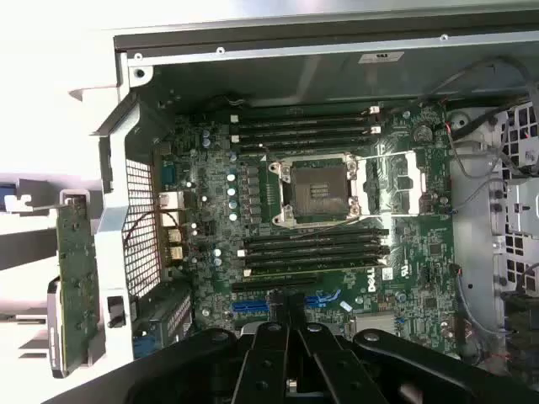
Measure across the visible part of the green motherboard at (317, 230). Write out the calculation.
Real size ≈ 30.1 cm
Endpoints: (167, 237), (451, 225)
Size in the image = √((451 - 167)² + (237 - 225)²) = 284 px
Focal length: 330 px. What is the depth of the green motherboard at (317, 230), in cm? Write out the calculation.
Depth = focal length × real size / size in the image = 330 × 30.1 / 284 = 35.0 cm
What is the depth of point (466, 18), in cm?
20.2
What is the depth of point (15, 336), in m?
0.364
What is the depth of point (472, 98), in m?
0.361
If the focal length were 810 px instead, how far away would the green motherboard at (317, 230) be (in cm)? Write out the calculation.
Depth = focal length × real size / size in the image = 810 × 30.1 / 284 = 85.8 cm
